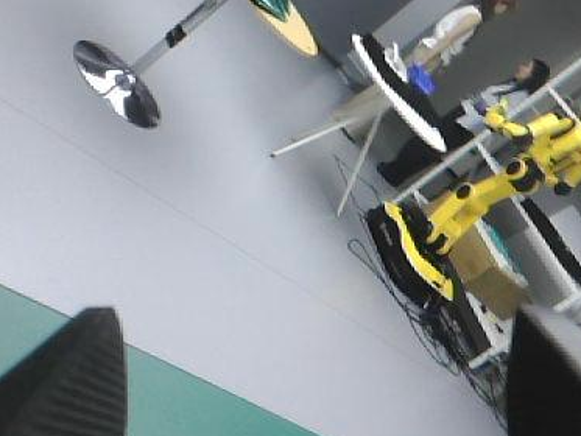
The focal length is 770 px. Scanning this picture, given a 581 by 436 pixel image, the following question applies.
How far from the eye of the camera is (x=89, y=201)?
239.1cm

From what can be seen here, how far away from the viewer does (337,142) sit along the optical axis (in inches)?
203.15

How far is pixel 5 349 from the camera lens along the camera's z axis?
0.58 metres

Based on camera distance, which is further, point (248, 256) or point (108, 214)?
point (248, 256)

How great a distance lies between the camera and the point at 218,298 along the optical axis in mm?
2641

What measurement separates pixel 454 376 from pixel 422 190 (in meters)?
1.50

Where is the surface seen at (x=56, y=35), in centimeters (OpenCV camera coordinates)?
(-89.3, -70.3, 294.8)

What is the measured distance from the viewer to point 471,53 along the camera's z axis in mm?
5474

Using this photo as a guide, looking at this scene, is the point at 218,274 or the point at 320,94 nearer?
the point at 218,274

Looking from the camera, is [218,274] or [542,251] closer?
[218,274]

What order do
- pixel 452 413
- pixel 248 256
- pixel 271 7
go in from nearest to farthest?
pixel 271 7
pixel 248 256
pixel 452 413

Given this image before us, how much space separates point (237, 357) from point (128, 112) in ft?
3.54

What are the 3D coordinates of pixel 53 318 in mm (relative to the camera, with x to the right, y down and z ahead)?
(-191, 81, 643)

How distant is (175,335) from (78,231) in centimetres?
41.1

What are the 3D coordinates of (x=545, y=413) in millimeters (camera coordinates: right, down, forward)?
(34, 26, 104)

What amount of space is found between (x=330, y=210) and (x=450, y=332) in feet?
3.36

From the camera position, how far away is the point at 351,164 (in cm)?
511.2

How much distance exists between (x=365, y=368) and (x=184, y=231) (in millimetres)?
1031

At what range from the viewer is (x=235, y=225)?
3.10 m

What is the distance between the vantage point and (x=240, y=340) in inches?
101.84

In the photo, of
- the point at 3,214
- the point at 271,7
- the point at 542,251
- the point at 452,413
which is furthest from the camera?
the point at 542,251

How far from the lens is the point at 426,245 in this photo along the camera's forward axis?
4550 millimetres

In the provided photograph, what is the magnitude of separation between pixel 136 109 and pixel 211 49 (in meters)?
1.42
